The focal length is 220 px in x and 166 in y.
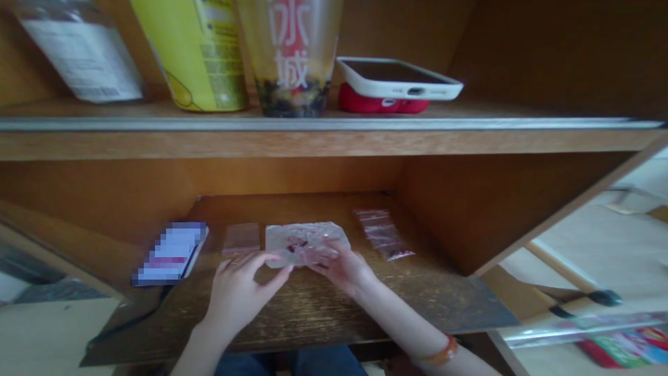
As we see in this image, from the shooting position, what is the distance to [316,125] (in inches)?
6.45

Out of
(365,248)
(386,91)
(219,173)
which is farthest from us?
(219,173)

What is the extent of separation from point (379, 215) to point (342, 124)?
39.9 cm

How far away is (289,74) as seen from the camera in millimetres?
163

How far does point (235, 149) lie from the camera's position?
156 mm

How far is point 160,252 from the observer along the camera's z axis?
1.191 feet

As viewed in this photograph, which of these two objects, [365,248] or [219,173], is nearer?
[365,248]

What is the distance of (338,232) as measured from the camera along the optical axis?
1.606ft

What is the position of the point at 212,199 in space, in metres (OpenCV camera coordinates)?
(-0.333, 0.042, 0.580)

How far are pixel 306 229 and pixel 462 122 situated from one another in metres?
0.39

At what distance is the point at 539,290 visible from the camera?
480mm

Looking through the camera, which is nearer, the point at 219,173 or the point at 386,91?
the point at 386,91

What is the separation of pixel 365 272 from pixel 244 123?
0.28 m

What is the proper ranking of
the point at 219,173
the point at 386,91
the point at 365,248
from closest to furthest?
the point at 386,91, the point at 365,248, the point at 219,173

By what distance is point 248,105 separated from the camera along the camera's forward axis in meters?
0.21

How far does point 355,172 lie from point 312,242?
0.29m

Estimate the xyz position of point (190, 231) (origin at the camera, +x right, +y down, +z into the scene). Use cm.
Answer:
(-28.3, 11.4, 40.4)

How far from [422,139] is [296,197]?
481 mm

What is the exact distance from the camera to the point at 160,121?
14.3cm

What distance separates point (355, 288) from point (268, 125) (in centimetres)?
28.7

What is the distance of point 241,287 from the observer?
0.23 meters

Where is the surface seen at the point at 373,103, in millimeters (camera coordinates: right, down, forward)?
(35, -103, 224)
